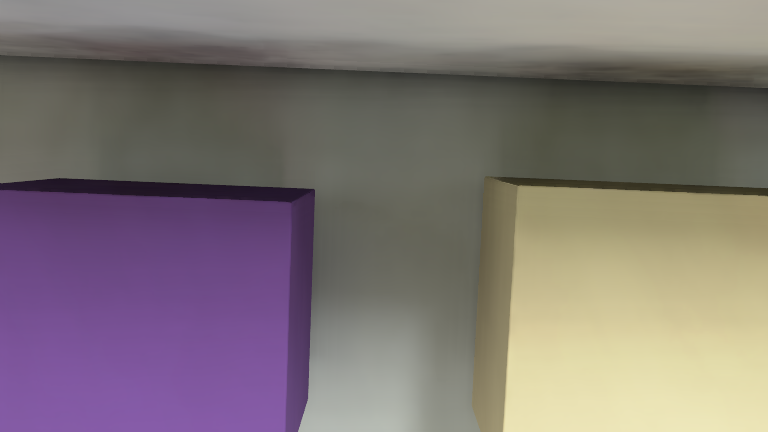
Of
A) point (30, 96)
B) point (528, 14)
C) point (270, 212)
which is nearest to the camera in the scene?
point (528, 14)

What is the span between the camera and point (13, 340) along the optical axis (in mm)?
548

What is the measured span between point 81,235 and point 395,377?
1.258 ft

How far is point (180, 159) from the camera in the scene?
30.07 inches

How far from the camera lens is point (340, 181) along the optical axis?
0.766 m

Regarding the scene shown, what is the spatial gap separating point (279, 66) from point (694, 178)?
462 mm

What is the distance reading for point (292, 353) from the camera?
0.580m

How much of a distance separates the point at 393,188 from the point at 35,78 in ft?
1.312

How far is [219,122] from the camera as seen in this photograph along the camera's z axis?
760 mm

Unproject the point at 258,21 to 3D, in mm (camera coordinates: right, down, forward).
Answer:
(-85, -131, 478)

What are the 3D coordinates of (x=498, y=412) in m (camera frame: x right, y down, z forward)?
(0.093, 0.160, 0.577)

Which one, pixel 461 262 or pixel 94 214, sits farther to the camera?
pixel 461 262

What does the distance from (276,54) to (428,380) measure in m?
0.388

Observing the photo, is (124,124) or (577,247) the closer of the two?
(577,247)

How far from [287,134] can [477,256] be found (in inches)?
9.64

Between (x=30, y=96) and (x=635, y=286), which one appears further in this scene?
(x=30, y=96)

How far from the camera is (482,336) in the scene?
2.234ft

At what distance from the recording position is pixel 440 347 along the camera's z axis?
2.570ft

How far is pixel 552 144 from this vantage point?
76.2cm

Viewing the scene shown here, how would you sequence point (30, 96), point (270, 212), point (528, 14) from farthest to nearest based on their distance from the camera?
point (30, 96) > point (270, 212) > point (528, 14)

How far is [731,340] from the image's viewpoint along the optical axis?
54.7cm

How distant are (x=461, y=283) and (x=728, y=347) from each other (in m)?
0.293

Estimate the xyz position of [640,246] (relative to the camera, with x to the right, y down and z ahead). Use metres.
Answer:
(0.196, 0.023, 0.541)
